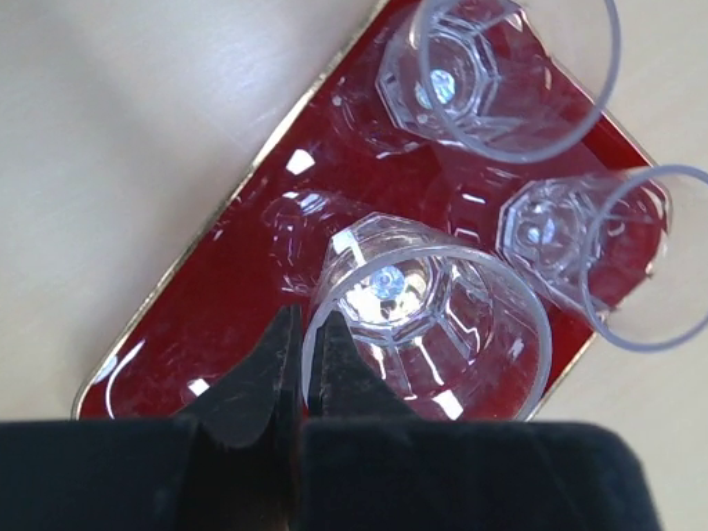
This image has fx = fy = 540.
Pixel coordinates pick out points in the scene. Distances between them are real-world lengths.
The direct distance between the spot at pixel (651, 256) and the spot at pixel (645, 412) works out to 8 cm.
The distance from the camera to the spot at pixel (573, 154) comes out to 24 cm.
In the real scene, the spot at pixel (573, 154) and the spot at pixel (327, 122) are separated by 11 cm, point to point.
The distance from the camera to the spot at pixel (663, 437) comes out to 29 cm.
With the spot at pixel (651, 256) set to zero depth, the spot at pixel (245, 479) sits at -21 cm.
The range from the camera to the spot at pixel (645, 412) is 29 cm.
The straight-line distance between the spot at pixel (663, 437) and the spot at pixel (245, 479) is 30 cm.
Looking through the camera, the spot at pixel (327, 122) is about 21 cm away.
